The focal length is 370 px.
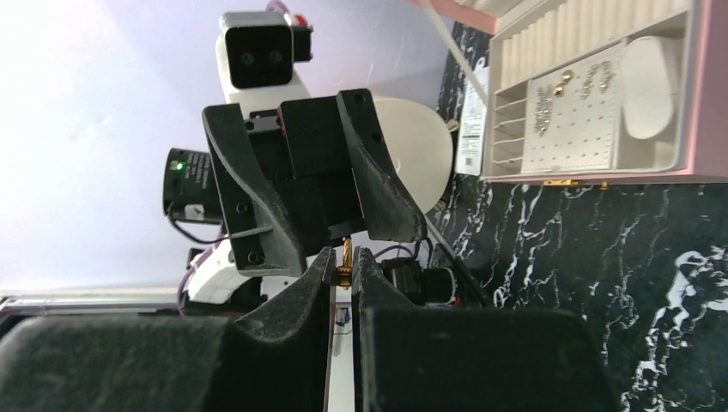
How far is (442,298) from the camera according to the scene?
650 mm

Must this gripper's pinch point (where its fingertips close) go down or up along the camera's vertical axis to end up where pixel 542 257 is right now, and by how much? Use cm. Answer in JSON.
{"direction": "down", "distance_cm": 4.2}

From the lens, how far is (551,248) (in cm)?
44.4

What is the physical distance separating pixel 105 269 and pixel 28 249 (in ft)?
0.508

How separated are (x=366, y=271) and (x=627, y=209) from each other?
13.46 inches

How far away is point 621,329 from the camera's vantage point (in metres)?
0.348

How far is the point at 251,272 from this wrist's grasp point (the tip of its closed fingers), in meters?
0.084

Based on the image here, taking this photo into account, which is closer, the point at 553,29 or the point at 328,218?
the point at 328,218

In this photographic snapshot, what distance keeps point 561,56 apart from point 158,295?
0.973m

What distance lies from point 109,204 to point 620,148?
3.046 feet

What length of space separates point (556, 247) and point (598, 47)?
229 millimetres

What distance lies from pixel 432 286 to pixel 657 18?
0.483 metres

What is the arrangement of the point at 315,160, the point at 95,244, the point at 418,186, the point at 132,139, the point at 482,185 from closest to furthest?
1. the point at 315,160
2. the point at 482,185
3. the point at 418,186
4. the point at 132,139
5. the point at 95,244

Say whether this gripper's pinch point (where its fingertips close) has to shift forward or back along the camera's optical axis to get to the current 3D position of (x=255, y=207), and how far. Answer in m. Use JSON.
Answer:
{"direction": "forward", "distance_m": 0.067}

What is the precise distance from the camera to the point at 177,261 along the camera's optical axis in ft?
2.957

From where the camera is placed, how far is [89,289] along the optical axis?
0.896 metres

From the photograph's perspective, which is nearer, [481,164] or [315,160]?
[315,160]

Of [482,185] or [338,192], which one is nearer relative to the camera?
[338,192]

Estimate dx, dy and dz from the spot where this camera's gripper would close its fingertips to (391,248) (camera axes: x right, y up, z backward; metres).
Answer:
(0.061, -0.059, -0.586)

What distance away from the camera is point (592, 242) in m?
0.385

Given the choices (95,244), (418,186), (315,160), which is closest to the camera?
(315,160)

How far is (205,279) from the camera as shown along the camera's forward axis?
47.2cm

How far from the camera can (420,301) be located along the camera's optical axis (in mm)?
630

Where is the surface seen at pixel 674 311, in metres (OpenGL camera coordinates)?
(0.255, -0.083, -0.302)

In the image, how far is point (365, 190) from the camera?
22.9cm

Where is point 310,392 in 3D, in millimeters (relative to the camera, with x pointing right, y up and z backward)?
(-10, -33, -67)

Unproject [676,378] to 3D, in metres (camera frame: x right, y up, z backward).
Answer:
(0.253, -0.137, -0.298)
